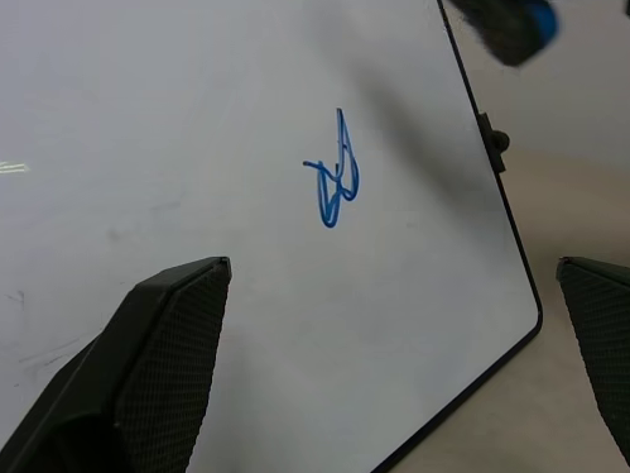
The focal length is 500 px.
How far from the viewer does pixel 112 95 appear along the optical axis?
0.147 meters

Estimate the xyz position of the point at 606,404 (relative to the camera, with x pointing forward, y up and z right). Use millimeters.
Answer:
(84, -29, 51)

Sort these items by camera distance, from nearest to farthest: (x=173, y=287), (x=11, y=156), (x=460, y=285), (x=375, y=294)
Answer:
1. (x=173, y=287)
2. (x=11, y=156)
3. (x=375, y=294)
4. (x=460, y=285)

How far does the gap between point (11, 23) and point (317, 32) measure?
11.1cm

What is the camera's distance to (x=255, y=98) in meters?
0.178

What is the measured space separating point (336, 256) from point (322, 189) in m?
0.026

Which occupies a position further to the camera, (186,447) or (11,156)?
(11,156)

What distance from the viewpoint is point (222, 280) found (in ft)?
0.334

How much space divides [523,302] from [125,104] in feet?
0.687

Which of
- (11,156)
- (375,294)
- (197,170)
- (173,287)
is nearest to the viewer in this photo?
(173,287)

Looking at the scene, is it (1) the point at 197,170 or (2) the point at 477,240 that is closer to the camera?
(1) the point at 197,170

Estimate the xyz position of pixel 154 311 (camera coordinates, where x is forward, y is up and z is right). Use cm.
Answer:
(7.3, -1.1, -2.3)

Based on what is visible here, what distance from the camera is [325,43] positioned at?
8.11 inches

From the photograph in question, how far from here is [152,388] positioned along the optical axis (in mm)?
68

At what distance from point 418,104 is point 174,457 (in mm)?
202

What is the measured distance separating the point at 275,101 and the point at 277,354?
9.0 centimetres

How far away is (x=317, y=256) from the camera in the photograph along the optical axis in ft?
0.591

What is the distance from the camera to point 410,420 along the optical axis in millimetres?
190

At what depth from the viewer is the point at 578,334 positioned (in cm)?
9.5

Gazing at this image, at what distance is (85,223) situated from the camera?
0.443 feet

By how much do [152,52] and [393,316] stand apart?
12.7 centimetres

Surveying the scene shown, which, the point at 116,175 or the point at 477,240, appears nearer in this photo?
the point at 116,175

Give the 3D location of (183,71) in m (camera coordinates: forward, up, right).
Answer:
(0.163, 0.053, -0.042)
